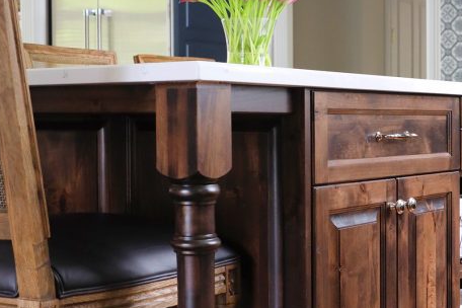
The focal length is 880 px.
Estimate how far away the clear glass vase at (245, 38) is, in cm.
193.3
